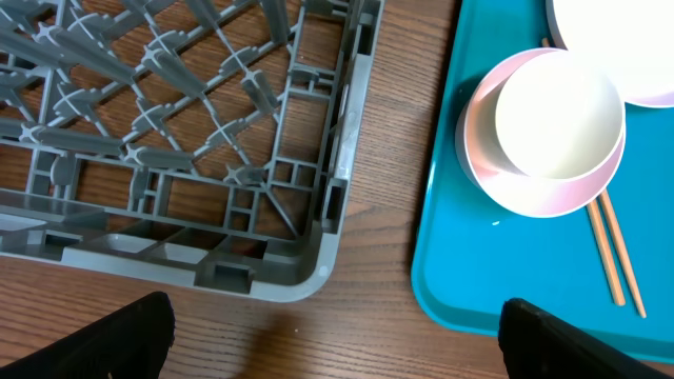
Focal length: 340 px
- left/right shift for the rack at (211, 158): Left by 101 millimeters.
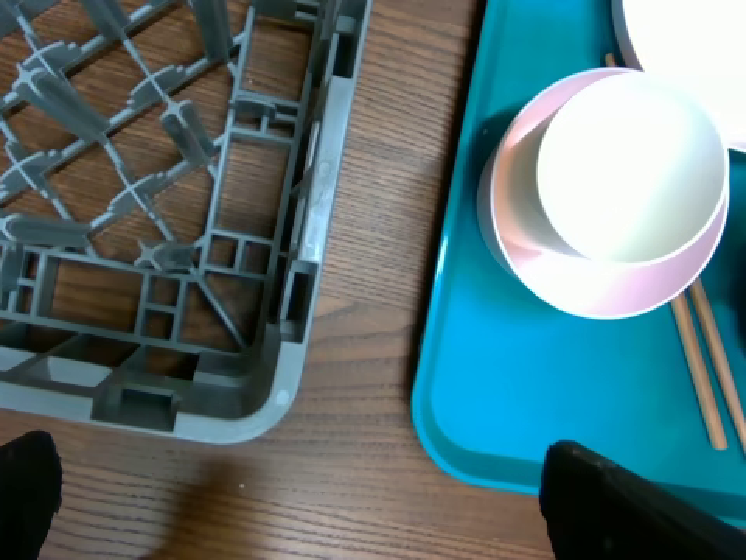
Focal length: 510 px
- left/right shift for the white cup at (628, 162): Right by 128 millimeters.
